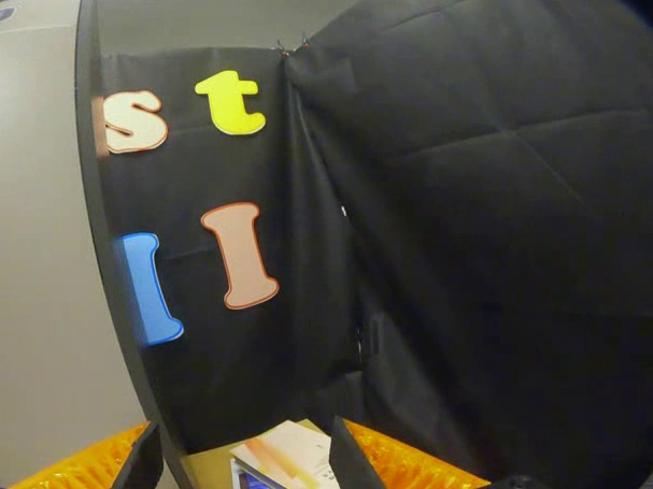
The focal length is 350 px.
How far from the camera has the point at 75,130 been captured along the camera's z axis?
239mm

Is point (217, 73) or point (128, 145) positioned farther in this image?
point (217, 73)

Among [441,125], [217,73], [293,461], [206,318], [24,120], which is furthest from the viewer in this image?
[217,73]

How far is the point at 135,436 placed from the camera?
102 mm

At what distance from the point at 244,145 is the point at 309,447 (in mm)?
856

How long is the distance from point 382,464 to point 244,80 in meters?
1.13

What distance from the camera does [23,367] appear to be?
191mm

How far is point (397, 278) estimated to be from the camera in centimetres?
87.7

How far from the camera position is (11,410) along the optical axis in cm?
17.3

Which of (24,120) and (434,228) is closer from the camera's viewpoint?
(24,120)

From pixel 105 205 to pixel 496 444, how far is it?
968 millimetres

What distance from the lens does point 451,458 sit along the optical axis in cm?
75.5

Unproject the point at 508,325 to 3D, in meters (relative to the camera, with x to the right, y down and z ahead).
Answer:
(0.392, 0.171, 0.632)

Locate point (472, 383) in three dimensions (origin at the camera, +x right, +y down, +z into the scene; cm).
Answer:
(37.5, 35.5, 71.9)

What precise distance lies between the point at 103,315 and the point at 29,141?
0.20 meters

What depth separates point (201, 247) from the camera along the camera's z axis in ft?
2.57

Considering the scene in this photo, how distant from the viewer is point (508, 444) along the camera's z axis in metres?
0.62

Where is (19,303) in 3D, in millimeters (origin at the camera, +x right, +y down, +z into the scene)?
(-252, 49, 198)

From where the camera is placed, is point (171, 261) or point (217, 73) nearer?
point (171, 261)

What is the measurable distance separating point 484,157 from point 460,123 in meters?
0.09

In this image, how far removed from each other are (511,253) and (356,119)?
51.9cm

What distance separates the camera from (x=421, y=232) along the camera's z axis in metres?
0.78

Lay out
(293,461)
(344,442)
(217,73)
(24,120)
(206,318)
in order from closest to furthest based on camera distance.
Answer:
(344,442), (24,120), (293,461), (206,318), (217,73)
